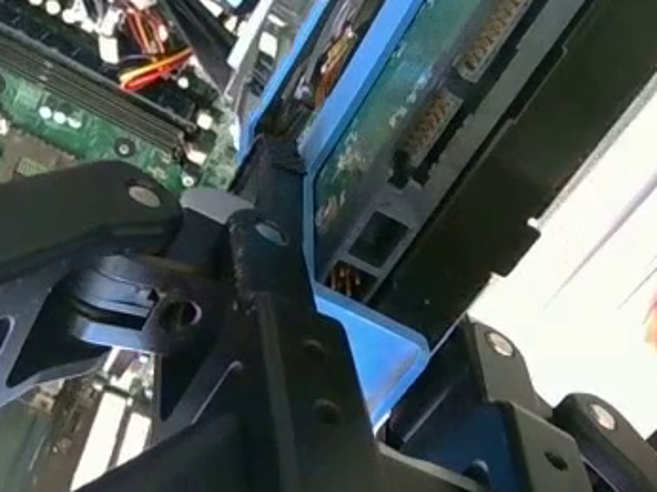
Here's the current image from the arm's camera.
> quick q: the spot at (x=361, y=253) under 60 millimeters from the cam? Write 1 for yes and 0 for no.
0
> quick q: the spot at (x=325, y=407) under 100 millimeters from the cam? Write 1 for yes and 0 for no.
1
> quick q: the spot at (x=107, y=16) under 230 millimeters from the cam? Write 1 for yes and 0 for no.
0
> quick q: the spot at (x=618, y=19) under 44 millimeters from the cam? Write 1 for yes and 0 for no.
0
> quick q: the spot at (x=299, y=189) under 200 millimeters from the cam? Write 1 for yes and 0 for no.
1
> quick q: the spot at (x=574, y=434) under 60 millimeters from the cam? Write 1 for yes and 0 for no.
0
